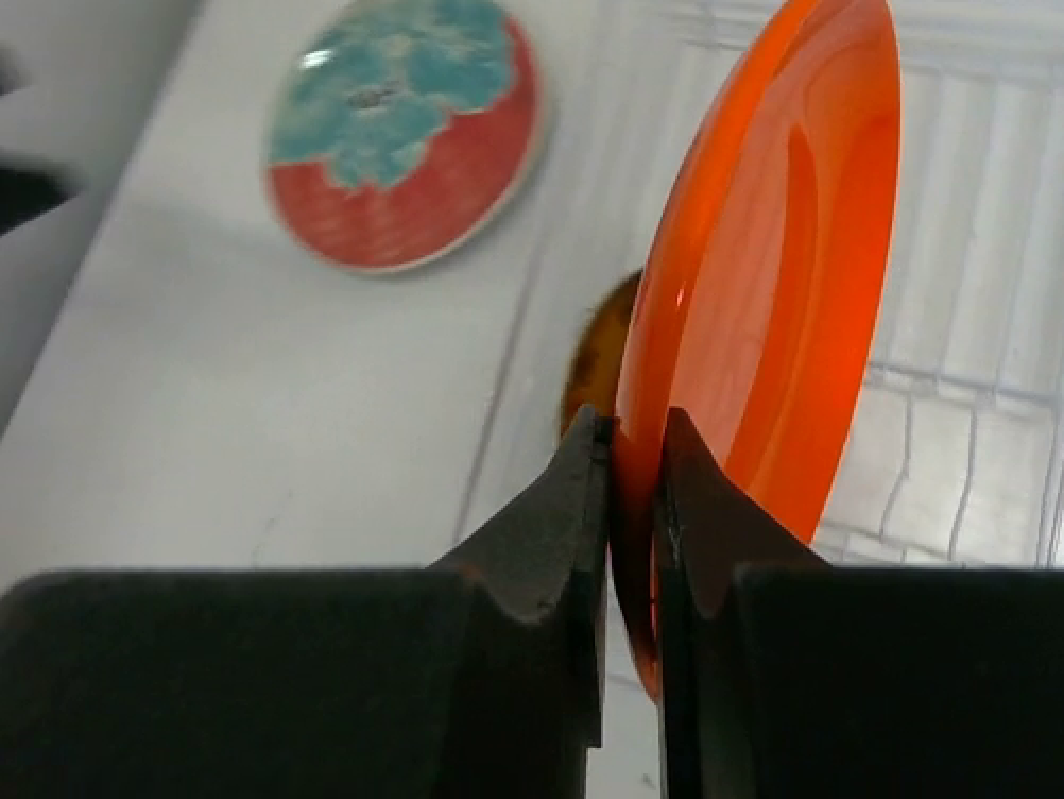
Operator: right or left: where does the patterned plate at (404, 130) have to go to get to the dish rack at (1060, 64)?
(A) left
(B) right
Robot: B
Operator: The small orange-rimmed plate at (763, 277) is the goal; which way does the patterned plate at (404, 130) move relative to the camera: farther or closer?
(A) farther
(B) closer
Robot: B
Operator: Would you say the patterned plate at (404, 130) is narrower than 0.4 metres?
(A) No
(B) Yes
Robot: B
